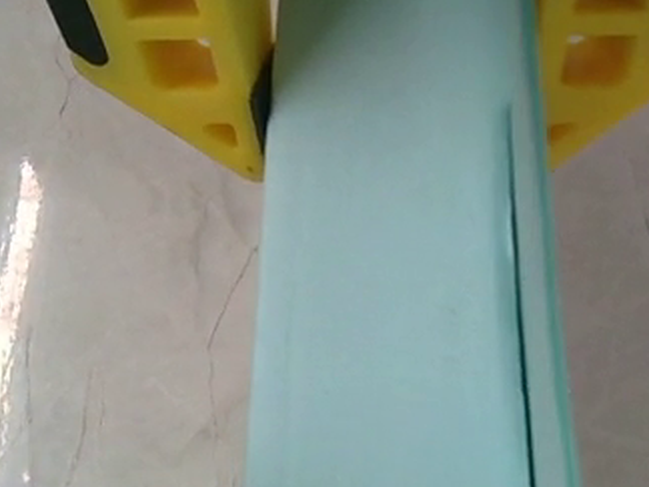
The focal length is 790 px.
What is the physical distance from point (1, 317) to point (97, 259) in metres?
0.030

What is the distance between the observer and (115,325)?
0.221 meters

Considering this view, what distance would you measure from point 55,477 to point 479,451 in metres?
0.143

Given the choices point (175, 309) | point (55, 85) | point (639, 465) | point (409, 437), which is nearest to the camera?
point (409, 437)

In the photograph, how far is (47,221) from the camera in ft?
0.766

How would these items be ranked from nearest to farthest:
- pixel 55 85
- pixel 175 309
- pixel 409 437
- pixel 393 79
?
pixel 409 437
pixel 393 79
pixel 175 309
pixel 55 85

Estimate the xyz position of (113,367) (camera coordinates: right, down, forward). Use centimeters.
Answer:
(-5.7, 3.4, 21.7)

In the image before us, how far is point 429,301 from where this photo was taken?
109 mm

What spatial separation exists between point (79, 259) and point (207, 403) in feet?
0.185

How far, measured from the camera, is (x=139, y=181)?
23.7 centimetres

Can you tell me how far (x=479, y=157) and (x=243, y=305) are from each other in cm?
11.9

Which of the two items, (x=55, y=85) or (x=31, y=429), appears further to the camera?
(x=55, y=85)

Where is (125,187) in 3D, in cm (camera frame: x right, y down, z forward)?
(-5.8, -1.6, 23.7)

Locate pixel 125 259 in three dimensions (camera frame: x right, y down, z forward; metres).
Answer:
(-0.056, 0.005, 0.228)

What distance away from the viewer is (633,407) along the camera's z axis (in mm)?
207

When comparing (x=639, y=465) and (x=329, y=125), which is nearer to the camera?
(x=329, y=125)

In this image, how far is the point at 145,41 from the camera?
11.9 cm

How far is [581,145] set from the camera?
0.421 ft

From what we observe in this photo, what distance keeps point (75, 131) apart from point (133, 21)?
0.453 ft

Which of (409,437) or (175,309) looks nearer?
(409,437)

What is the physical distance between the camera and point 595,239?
225 millimetres

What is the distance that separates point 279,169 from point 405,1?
1.37 inches

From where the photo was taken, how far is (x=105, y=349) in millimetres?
219
